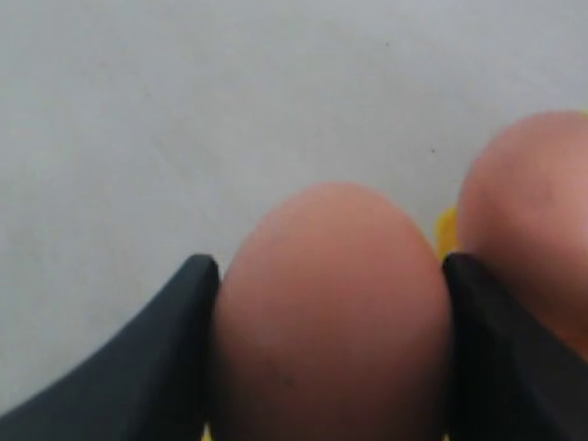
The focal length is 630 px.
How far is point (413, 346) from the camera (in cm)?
9.0
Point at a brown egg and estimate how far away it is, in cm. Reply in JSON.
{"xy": [331, 325], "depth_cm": 8.7}
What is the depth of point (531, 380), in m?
0.078
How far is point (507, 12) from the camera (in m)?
0.249
